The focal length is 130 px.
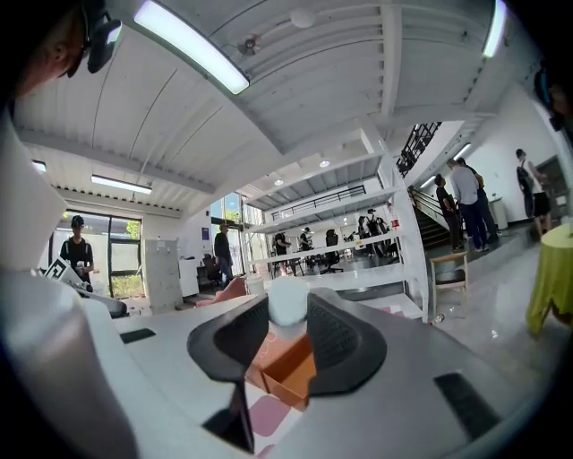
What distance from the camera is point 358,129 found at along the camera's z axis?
5.790 feet

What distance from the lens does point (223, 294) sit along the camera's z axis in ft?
4.911

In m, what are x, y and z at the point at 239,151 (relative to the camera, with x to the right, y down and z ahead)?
(-0.902, -1.418, 2.230)

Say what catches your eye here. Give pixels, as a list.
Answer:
- box (291, 370)

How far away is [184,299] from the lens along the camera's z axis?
3.096m

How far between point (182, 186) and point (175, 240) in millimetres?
1894

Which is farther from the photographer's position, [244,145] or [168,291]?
[168,291]

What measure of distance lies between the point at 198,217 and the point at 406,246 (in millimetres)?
5901

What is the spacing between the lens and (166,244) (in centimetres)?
303.0

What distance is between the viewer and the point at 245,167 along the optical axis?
8.897 feet

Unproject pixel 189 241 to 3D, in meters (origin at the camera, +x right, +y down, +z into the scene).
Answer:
(-3.405, 0.448, 4.046)

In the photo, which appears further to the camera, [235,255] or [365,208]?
[235,255]

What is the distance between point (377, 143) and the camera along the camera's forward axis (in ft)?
5.165

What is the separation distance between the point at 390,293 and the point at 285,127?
117.39 inches

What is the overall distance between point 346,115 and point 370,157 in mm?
1157

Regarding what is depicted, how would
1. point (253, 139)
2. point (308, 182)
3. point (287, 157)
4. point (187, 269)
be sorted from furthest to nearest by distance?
point (187, 269) > point (287, 157) > point (253, 139) > point (308, 182)

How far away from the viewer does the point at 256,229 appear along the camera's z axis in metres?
1.815

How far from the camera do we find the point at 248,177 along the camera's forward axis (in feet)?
8.982
